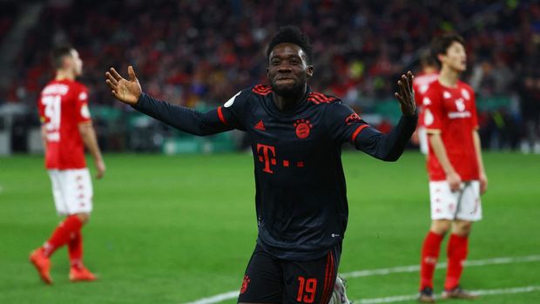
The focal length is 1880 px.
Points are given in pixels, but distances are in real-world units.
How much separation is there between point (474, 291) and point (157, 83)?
53825 mm

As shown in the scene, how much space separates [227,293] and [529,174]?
23446 millimetres

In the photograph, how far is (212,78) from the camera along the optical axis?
224 feet

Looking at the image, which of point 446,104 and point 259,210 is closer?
point 259,210

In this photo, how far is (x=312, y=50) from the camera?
10.0 metres

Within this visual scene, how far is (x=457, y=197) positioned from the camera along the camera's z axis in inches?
649

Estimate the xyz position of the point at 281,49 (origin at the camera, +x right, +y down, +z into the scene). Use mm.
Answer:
(60, -527, 9625)

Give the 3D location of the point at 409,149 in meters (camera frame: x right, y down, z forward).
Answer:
(4.31, -0.08, 57.81)

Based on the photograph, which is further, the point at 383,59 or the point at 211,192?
the point at 383,59

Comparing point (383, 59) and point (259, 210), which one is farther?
point (383, 59)

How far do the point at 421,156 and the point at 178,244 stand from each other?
2970 cm

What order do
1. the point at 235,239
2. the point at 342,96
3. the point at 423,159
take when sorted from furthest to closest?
the point at 342,96 > the point at 423,159 > the point at 235,239

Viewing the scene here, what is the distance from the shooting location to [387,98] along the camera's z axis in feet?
192

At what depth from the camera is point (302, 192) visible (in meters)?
9.80

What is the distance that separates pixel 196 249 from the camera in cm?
2256

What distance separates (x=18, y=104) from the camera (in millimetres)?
69062

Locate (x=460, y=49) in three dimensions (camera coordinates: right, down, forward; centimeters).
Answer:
(167, -90, 1650)

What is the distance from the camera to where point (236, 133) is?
61406 millimetres

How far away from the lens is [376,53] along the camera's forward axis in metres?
64.9

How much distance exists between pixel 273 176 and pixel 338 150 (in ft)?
1.21

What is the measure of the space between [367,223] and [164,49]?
50.3 m

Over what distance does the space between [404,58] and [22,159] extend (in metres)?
14.3

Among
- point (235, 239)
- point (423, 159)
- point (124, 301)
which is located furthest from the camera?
point (423, 159)
